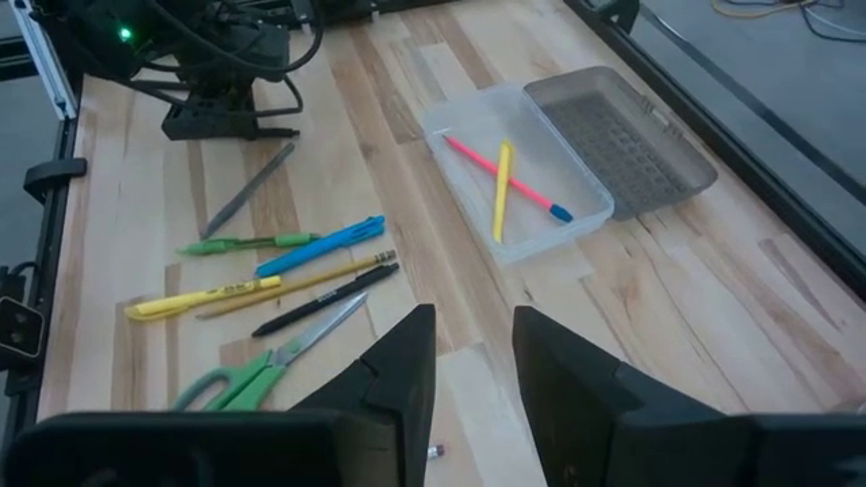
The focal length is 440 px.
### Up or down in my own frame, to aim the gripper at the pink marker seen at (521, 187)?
down

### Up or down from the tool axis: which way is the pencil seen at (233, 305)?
down

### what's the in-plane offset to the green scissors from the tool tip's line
left 6.4 in / down 6.9 in

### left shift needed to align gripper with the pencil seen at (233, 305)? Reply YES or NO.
YES

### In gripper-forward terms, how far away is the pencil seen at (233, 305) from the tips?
10.3 in

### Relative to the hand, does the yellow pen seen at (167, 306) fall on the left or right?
left

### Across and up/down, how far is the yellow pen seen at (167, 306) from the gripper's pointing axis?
left 9.9 in / down 5.3 in

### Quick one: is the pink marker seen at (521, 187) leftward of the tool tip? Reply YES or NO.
NO

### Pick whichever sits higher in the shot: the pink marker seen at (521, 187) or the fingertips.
the pink marker seen at (521, 187)

